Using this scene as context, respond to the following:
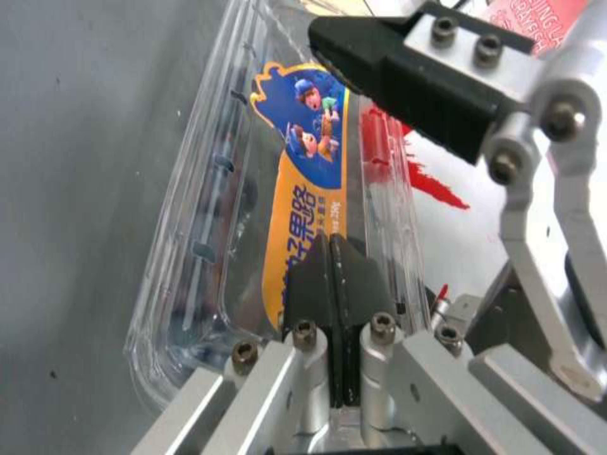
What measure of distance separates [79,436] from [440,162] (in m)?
0.26

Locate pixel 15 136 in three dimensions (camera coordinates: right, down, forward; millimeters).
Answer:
(-95, -23, 101)

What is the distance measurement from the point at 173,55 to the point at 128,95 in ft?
0.12

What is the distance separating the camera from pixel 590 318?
2.60 inches

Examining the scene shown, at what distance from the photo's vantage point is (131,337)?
11.0 centimetres

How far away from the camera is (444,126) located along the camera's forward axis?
6.8 cm

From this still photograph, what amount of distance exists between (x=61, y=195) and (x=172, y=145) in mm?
50

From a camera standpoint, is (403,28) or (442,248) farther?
(442,248)

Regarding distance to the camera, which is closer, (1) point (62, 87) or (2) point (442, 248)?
(1) point (62, 87)

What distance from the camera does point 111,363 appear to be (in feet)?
0.33

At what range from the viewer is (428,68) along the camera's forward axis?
0.226 ft

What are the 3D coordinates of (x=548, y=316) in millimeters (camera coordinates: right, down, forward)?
(54, 14, 68)

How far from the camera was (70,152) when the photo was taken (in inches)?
4.42

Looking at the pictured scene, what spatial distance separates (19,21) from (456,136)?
0.15 metres

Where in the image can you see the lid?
(310, 189)

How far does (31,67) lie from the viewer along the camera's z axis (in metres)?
0.11

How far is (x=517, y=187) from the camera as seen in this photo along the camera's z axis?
0.06 meters

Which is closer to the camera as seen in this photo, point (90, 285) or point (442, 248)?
point (90, 285)
